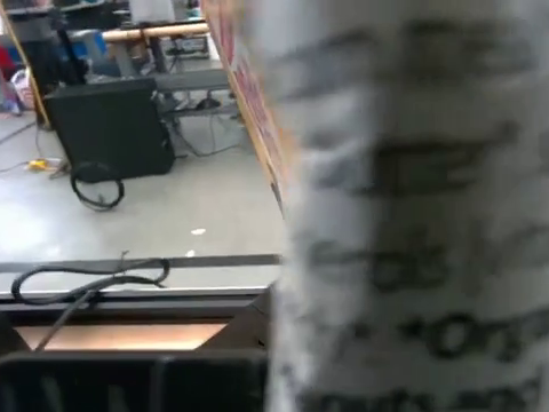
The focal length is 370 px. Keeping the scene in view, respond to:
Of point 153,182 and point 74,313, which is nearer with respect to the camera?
point 74,313

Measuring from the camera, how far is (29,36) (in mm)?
2896

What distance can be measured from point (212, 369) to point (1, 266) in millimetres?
2292

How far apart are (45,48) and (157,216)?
186.6cm

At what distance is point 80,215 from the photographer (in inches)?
87.31

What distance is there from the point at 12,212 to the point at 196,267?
1415 mm

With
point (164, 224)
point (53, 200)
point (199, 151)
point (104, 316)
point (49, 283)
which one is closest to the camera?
point (104, 316)

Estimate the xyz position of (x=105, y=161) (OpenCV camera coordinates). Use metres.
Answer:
(-1.079, -0.283, 2.451)

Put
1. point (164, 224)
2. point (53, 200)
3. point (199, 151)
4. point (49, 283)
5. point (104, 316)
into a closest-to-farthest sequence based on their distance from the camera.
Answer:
1. point (104, 316)
2. point (49, 283)
3. point (164, 224)
4. point (53, 200)
5. point (199, 151)

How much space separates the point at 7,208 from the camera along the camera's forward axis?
238.9cm

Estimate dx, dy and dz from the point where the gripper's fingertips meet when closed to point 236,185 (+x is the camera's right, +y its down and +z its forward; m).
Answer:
(-0.249, -0.142, 2.205)

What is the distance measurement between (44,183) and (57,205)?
1.317ft

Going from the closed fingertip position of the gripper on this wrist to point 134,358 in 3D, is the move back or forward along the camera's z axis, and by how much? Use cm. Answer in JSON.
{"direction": "back", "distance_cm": 7.3}

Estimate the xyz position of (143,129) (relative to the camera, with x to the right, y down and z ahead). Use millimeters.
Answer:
(-824, -481, 2405)

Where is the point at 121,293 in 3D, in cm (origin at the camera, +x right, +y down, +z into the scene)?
(-13.2, 7.6, 32.9)

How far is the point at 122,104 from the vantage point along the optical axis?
7.597ft

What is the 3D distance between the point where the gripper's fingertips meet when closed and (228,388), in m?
0.08

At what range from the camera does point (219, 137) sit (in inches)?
119.50

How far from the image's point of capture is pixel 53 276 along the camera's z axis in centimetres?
176.9

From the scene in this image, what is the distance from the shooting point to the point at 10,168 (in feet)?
9.61

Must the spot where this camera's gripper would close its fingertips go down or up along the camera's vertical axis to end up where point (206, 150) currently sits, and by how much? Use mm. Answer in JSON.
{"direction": "up", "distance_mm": 435}

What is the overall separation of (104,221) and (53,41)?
1715mm

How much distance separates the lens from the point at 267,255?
5.688 feet

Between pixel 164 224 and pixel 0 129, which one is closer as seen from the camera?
pixel 164 224

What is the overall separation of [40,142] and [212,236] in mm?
2319

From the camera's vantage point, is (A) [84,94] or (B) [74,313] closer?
(B) [74,313]

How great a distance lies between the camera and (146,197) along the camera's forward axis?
2.32 m
